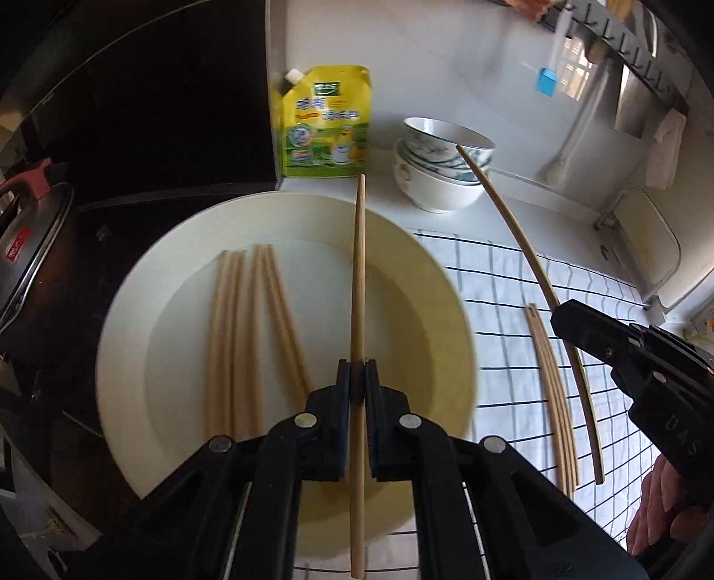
Input: farther from camera: the white dish @ (133,321) than the yellow pouch @ (328,120)? True or false?
Output: False.
Input: Quick one: depth of pixel (342,232)?
Output: 25.9 cm.
Input: Estimate the distance between the camera and pixel (485,317).
Output: 27.7 cm.
Input: Checking: how far is pixel (329,360) from my camera right now?
Output: 21.6 cm.
